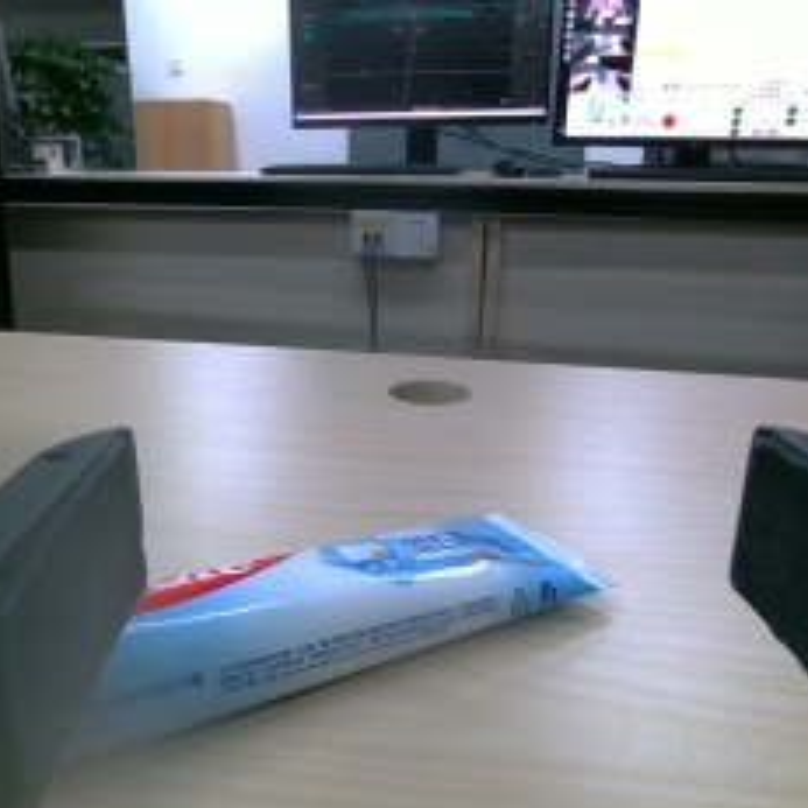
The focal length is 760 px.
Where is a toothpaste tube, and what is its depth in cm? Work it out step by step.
Location: (253, 631)
Edge pixels: (300, 554), (341, 677)
Size in pixels = √((341 − 300)² + (677 − 554)²) = 130 px
True size ≈ 3.5 cm
Depth = focal length × true size / size in pixels = 760 × 3.5 / 130 = 20.5 cm
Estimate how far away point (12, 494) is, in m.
0.08
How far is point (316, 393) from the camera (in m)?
0.46
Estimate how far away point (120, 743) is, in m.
0.17
